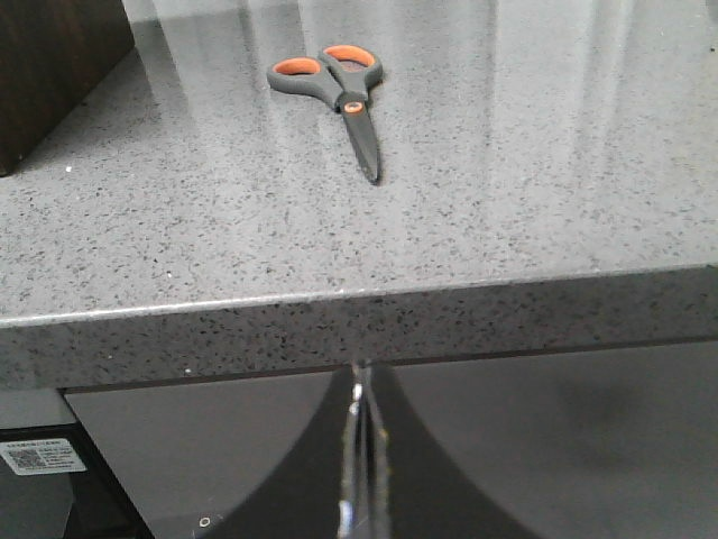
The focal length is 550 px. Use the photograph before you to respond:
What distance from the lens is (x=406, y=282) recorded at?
211 mm

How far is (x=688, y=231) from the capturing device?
0.720ft

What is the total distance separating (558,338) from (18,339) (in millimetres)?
216

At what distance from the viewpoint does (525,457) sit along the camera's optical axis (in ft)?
0.892

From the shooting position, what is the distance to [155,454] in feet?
0.906

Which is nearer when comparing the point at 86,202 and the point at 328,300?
the point at 328,300

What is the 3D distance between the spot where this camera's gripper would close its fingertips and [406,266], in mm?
107

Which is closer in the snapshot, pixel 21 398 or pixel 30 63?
pixel 21 398

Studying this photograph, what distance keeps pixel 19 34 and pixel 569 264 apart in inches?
13.62

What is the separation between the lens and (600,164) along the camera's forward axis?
26.7 cm

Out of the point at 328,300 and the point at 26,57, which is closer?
the point at 328,300

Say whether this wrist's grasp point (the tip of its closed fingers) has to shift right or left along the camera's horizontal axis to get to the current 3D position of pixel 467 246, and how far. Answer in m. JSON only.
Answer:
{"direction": "right", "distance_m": 0.042}

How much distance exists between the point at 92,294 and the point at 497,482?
214mm

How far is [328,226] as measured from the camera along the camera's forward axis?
0.811ft

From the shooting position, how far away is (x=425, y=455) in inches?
3.14

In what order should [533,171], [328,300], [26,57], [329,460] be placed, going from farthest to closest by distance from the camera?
[26,57]
[533,171]
[328,300]
[329,460]

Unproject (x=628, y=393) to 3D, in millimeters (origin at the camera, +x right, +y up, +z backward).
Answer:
(117, -60, -244)

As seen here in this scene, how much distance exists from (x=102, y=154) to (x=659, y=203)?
29.9 centimetres

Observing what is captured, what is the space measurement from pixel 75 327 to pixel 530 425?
0.657ft

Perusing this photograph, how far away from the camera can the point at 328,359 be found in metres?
0.231

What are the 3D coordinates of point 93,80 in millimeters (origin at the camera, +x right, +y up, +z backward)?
(-210, 138, -432)

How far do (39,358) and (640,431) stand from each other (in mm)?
267

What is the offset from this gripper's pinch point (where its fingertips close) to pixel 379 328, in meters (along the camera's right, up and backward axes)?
(0.006, 0.004, -0.102)

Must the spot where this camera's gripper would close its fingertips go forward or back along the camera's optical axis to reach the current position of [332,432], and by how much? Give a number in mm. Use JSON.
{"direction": "back", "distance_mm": 31}

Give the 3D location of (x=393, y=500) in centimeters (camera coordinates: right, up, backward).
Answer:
(0.4, -3.0, -6.9)

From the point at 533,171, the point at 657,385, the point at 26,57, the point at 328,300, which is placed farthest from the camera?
the point at 26,57

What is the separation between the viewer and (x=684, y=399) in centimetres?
24.6
